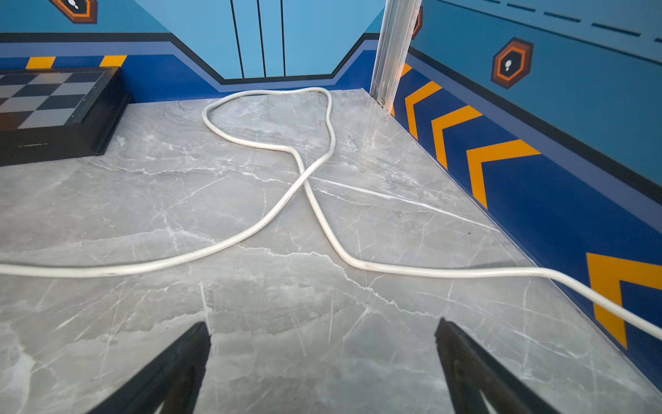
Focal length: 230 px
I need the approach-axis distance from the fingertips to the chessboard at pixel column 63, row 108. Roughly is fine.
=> 0.21 meters from the fingertips.
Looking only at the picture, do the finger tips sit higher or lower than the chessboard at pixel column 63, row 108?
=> The finger tips are lower in the picture.
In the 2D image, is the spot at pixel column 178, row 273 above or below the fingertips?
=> In the 2D image, the spot at pixel column 178, row 273 is above the fingertips.
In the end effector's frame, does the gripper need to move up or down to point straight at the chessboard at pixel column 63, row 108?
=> The gripper should go up.
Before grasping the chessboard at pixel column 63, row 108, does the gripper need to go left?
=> yes
